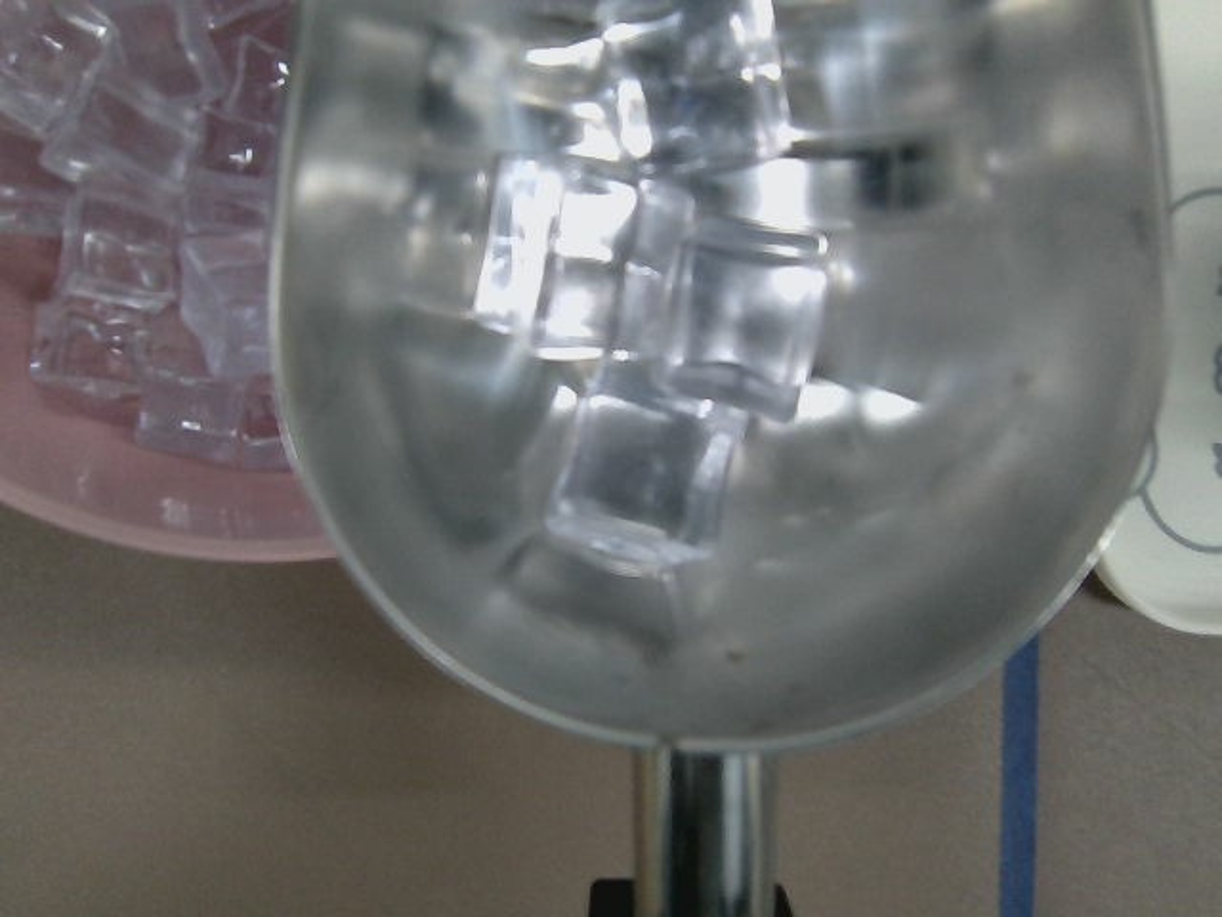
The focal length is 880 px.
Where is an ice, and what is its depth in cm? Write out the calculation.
Pixel: (638, 495)
Edges: (618, 565), (672, 393)
Span in pixels = √((672 - 618)² + (565 - 393)²) = 180 px
True span ≈ 2.4 cm
Depth = focal length × true span / span in pixels = 880 × 2.4 / 180 = 11.7 cm
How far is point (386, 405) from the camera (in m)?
0.111
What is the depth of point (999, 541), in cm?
10.4
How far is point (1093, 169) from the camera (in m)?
0.128
